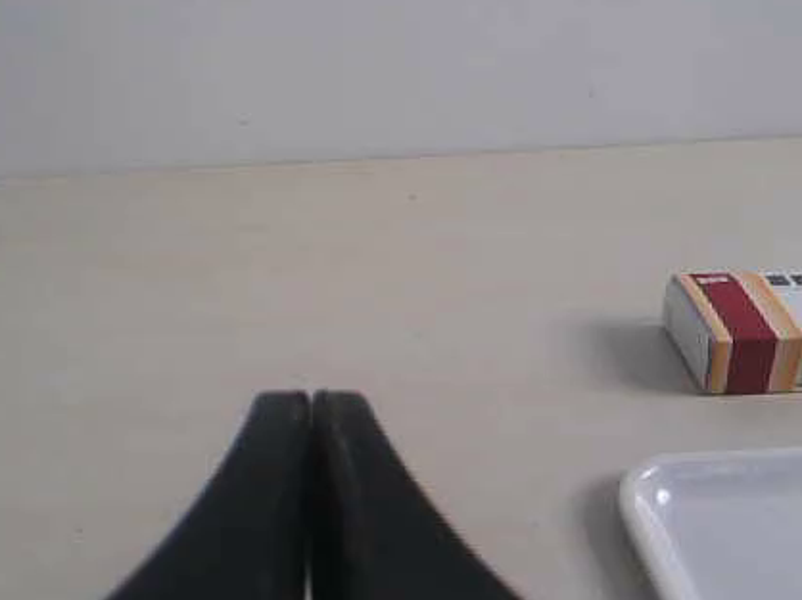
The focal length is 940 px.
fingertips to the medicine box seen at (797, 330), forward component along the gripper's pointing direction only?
28 cm
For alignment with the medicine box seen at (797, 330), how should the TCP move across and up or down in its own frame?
right: 22 cm / down: 13 cm
